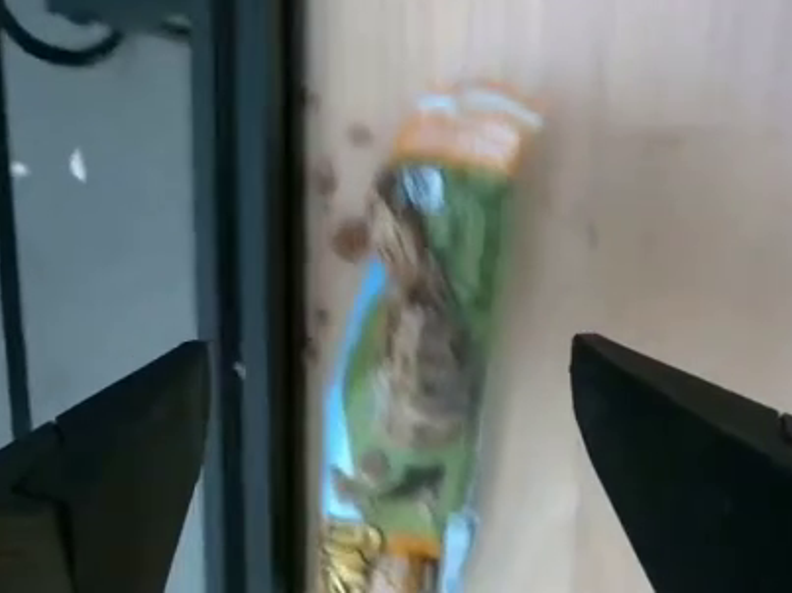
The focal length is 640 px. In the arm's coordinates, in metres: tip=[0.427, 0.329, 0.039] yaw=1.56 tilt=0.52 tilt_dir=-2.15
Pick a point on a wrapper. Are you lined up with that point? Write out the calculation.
Wrapper: pixel (411, 366)
Where the gripper would land: (403, 346)
Error right in the picture: about 0.001 m
Error up in the picture: about -0.004 m
Picture right, in the arm's axes = (cos(yaw), sin(yaw)) = (cos(1.56), sin(1.56)) = (0.011, 1.000)
Picture up, in the arm's axes = (-sin(yaw), cos(yaw)) = (-1.000, 0.011)
Move = error right * picture right + error up * picture up = 0.001 * (0.011, 1.000) + (-0.004) * (-1.000, 0.011) = (0.004, 0.001) m
Target = tip + move = (0.427, 0.329) + (0.004, 0.001) = (0.431, 0.330) m
Distance to move = sqrt(0.004^2 + 0.001^2) = 0.004 m
Lined up (within 0.02 m)? 0.004 < 0.02, so yes
